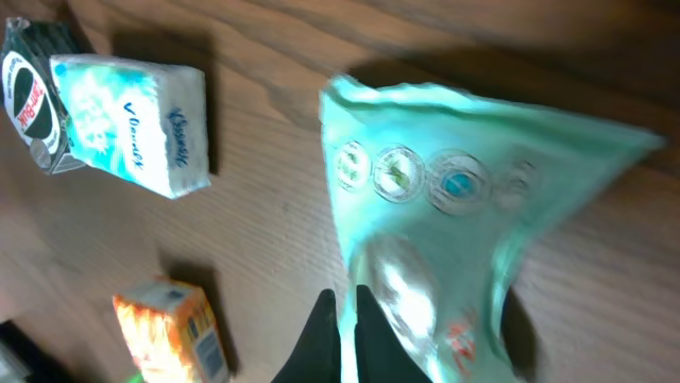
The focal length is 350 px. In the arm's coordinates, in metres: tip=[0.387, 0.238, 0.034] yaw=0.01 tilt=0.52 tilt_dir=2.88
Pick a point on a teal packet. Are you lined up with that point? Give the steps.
Teal packet: pixel (461, 169)
Spot straight below the gripper: (363, 285)
Gap right in the picture ≈ 0.024 m
Gap up in the picture ≈ 0.039 m
Picture right, in the arm's axes = (cos(yaw), sin(yaw)) = (cos(0.01), sin(0.01)) = (1.000, 0.010)
Picture up, in the arm's axes = (-sin(yaw), cos(yaw)) = (-0.010, 1.000)
Move = gap right × picture right + gap up × picture up = 0.024 × (1.000, 0.010) + 0.039 × (-0.010, 1.000) = (0.024, 0.039) m
New position = tip + move = (0.387, 0.238) + (0.024, 0.039) = (0.411, 0.277) m
Distance to move = √(0.024² + 0.039²) = 0.046 m
Lined up (within 0.02 m)? 0.046 ≥ 0.02, so no
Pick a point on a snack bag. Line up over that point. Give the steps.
Snack bag: pixel (166, 318)
Spot straight below the gripper: (363, 285)
Gap right in the picture ≈ -0.111 m
Gap up in the picture ≈ -0.054 m
Picture right, in the arm's axes = (cos(yaw), sin(yaw)) = (cos(0.01), sin(0.01)) = (1.000, 0.010)
Picture up, in the arm's axes = (-sin(yaw), cos(yaw)) = (-0.010, 1.000)
Move = gap right × picture right + gap up × picture up = -0.111 × (1.000, 0.010) + (-0.054) × (-0.010, 1.000) = (-0.110, -0.055) m
New position = tip + move = (0.387, 0.238) + (-0.110, -0.055) = (0.277, 0.183) m
Distance to move = √((-0.110)² + (-0.055)²) = 0.123 m
Lined up before the move (within 0.02 m)? 0.123 ≥ 0.02, so no
